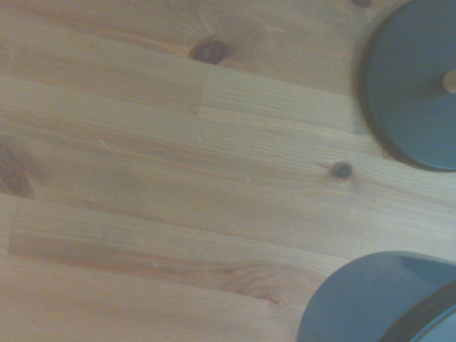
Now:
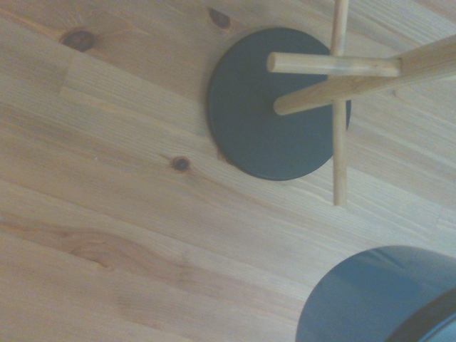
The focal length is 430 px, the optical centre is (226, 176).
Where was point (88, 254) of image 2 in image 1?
[256, 290]
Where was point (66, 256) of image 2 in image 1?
[233, 296]
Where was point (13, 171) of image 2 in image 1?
[163, 209]
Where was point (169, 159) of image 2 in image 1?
[329, 168]
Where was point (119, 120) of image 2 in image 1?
[265, 132]
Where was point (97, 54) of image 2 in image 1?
[231, 63]
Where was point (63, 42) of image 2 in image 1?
[194, 57]
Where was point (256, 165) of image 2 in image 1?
[434, 157]
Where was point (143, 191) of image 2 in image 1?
[304, 209]
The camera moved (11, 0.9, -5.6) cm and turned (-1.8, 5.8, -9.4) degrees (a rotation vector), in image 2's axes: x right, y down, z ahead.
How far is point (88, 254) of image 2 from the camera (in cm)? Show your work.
Match in image 1: (256, 290)
Lens distortion: small
Without the rotation = (256, 290) rotated by (1.8, -5.8, 9.4) degrees = (195, 276)
Shift in x = 195 - 88 = 107 px
Pixels from centre = 195 - 226 = -31 px
Depth = (focal length · move right - pixels from centre · move ahead) / shift = (430 · 11 - (-31) · (-5.6)) / 107 = (4730 - 173.6) / 107 = 4556.4 / 107 = 42.6 cm
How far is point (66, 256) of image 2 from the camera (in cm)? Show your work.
Match in image 1: (233, 296)
Lens distortion: small
Without the rotation = (233, 296) rotated by (1.8, -5.8, 9.4) degrees = (171, 278)
Shift in x = 171 - 66 = 105 px
Pixels from centre = 171 - 226 = -55 px
Depth = (focal length · move right - pixels from centre · move ahead) / shift = (430 · 11 - (-55) · (-5.6)) / 105 = (4730 - 308) / 105 = 4422 / 105 = 42.1 cm
